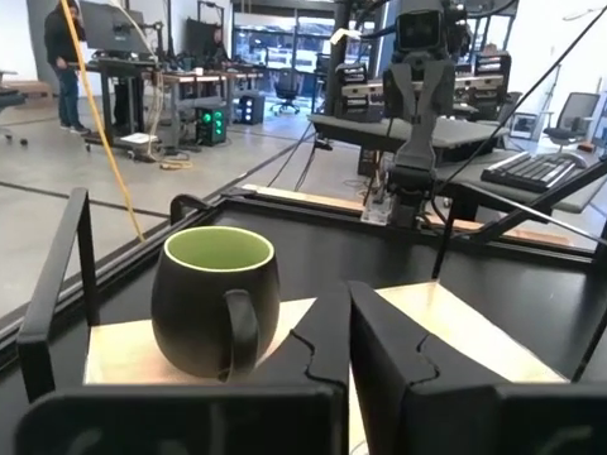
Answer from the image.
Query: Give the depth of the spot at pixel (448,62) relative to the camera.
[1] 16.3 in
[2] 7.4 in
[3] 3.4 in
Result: [1]
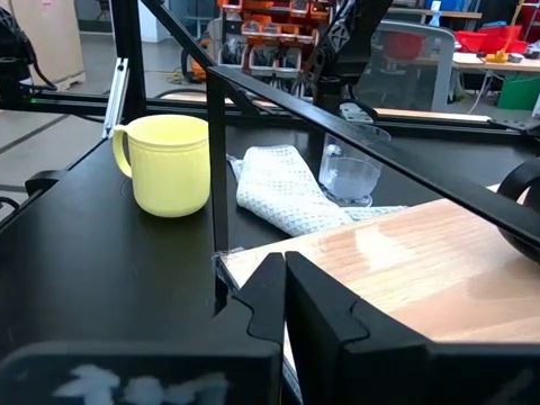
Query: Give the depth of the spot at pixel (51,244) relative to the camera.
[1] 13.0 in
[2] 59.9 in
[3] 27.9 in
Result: [1]
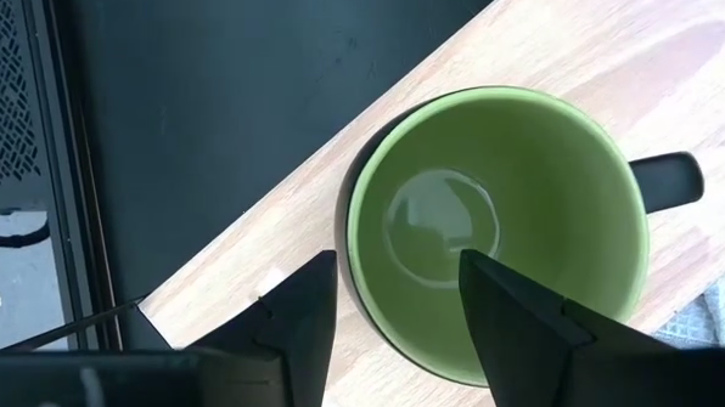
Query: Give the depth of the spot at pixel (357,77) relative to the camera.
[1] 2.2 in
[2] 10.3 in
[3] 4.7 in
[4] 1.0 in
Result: [2]
